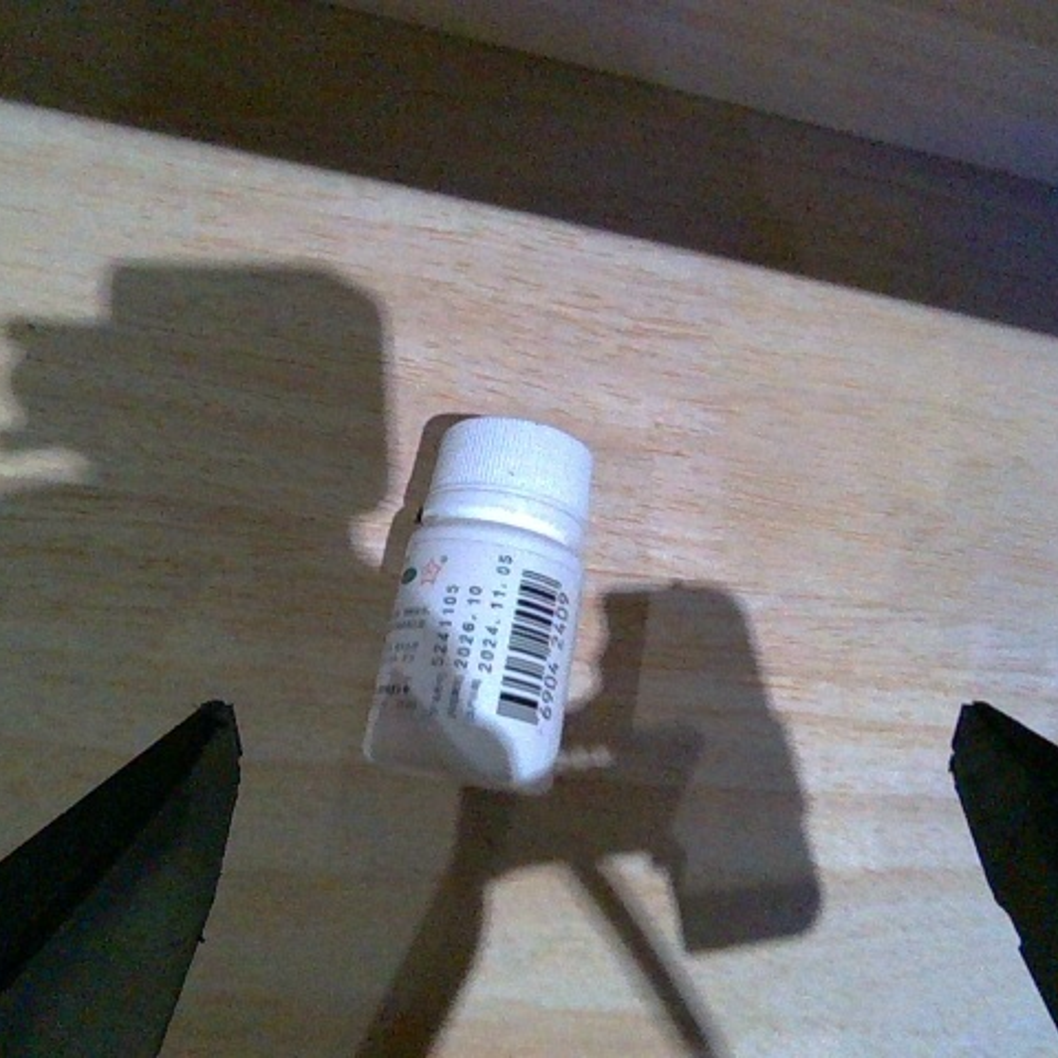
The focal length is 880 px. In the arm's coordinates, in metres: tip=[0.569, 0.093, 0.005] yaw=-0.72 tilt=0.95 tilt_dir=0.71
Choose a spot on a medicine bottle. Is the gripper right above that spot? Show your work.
Medicine bottle: pixel (486, 605)
Spot straight below the gripper: (535, 772)
Error right in the picture ≈ -0.008 m
Error up in the picture ≈ 0.023 m
Picture right, in the arm's axes = (cos(yaw), sin(yaw)) = (cos(-0.72), sin(-0.72)) = (0.752, -0.659)
Picture up, in the arm's axes = (-sin(yaw), cos(yaw)) = (0.659, 0.752)
Move = error right × picture right + error up × picture up = -0.008 × (0.752, -0.659) + 0.023 × (0.659, 0.752) = (0.009, 0.023) m
New position = tip + move = (0.569, 0.093) + (0.009, 0.023) = (0.578, 0.116) m
Distance to move = √(0.009² + 0.023²) = 0.025 m
Lined up (within 0.02 m)? 0.025 ≥ 0.02, so no
